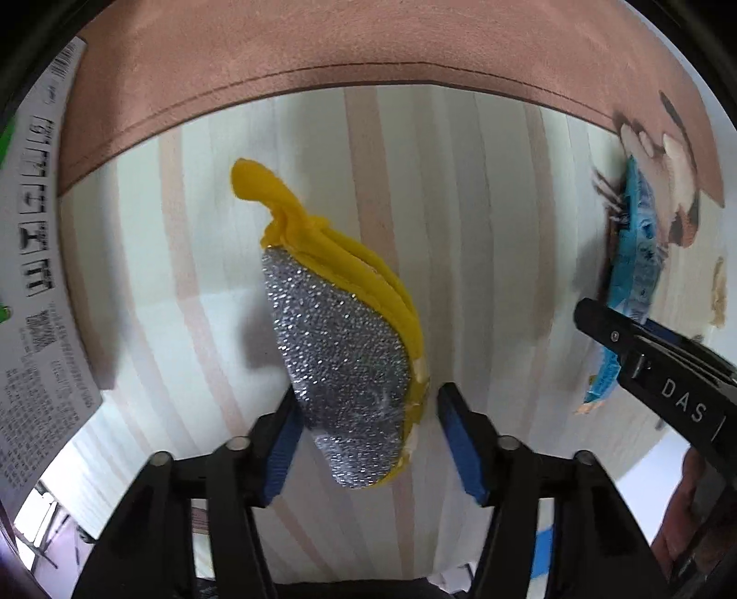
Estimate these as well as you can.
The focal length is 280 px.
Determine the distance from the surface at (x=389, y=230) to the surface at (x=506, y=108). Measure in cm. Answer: 7.5
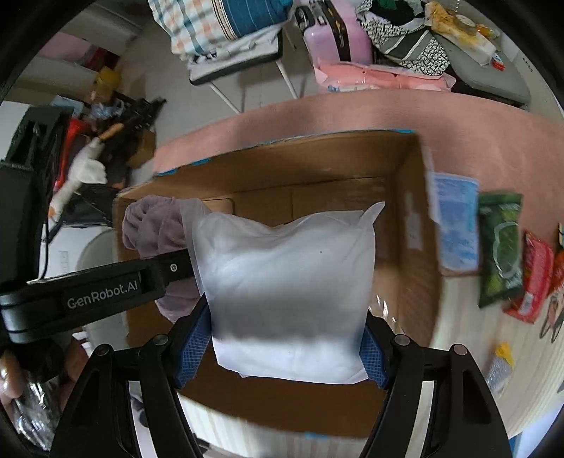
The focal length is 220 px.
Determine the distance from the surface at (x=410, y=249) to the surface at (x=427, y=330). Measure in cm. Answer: 7.5
